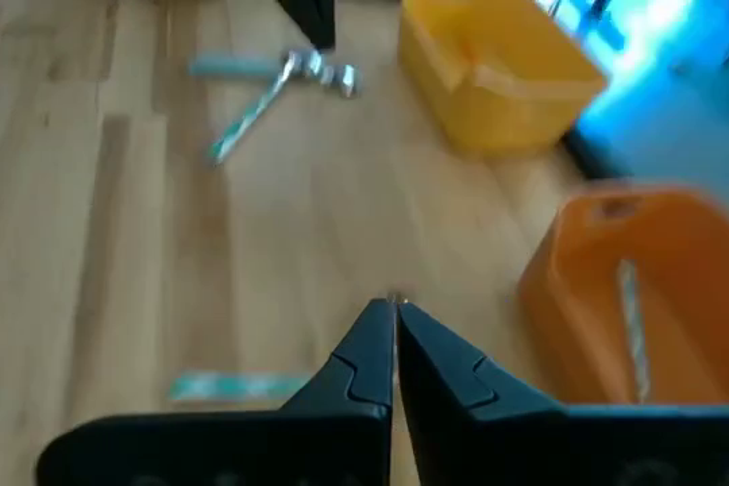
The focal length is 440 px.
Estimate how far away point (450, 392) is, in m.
0.064
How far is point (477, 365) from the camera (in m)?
0.071
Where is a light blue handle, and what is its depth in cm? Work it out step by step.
Location: (211, 65)
Opposite edges: (189, 64), (280, 68)
Size in the image = sqrt((280 - 189)^2 + (68 - 64)^2) = 91 px
True size: about 7.8 cm
Distance = focal length * true size / size in the image = 440 * 7.8 / 91 = 37.7 cm
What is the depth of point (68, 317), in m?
0.239
